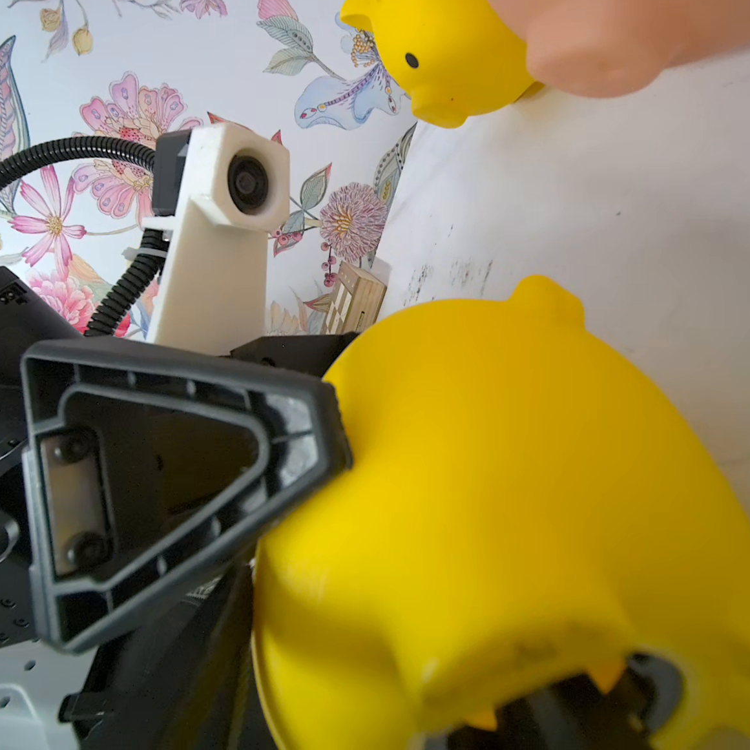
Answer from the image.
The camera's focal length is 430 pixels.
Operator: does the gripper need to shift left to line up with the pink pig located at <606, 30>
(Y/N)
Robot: N
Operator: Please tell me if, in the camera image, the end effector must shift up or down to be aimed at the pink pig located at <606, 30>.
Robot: Move the hand up.
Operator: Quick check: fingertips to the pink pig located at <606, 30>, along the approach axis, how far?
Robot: 5.3 centimeters from the fingertips.
